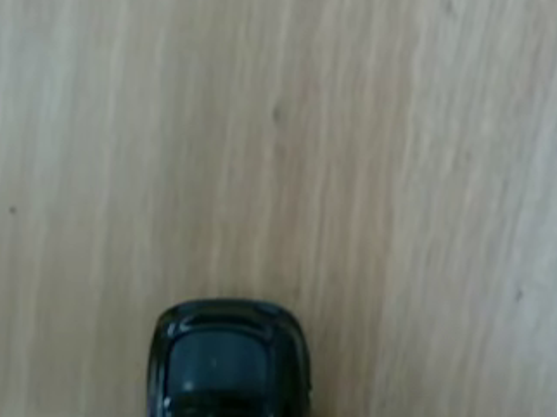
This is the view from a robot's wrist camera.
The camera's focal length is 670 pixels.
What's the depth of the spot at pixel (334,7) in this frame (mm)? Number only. 124
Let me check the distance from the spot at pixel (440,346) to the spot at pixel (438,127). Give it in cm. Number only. 4.0
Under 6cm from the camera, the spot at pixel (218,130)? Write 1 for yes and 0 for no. 0
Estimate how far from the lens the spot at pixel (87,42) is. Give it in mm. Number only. 130
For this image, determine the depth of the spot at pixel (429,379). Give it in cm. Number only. 12.1
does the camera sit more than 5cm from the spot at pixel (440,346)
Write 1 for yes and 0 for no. 1
